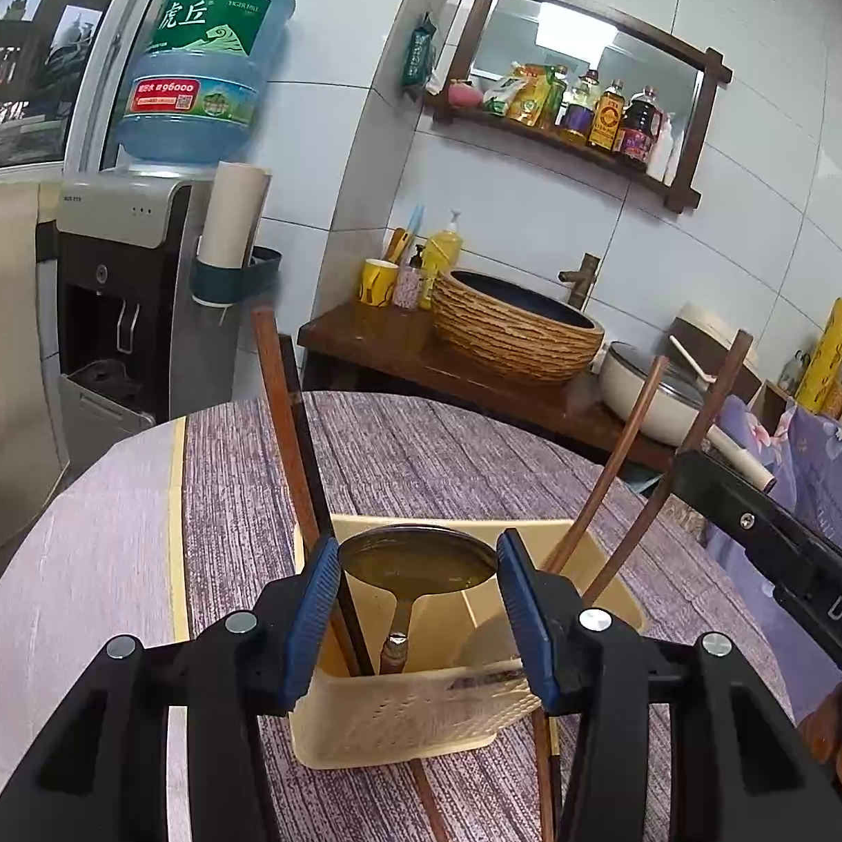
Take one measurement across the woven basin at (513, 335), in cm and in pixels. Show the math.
Real span ≈ 33.9 cm
Opposite edges: (431, 300), (590, 362)
Span in the image = √((590 - 431)² + (362 - 300)²) = 171 px
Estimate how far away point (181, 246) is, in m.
0.53
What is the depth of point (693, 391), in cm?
71.1
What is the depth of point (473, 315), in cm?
74.5
